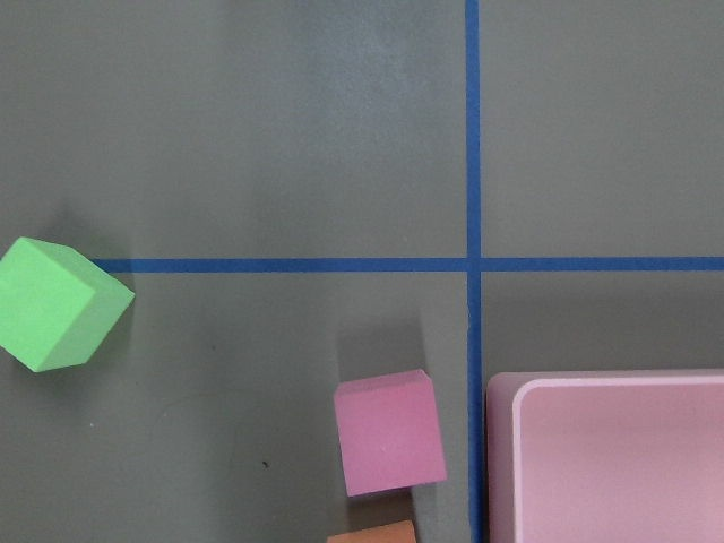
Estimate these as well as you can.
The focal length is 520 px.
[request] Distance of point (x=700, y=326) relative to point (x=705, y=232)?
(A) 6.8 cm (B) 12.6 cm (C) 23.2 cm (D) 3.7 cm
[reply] A
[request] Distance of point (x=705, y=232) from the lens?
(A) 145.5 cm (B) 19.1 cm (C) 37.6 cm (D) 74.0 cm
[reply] C
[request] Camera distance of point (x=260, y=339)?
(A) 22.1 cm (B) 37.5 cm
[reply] B
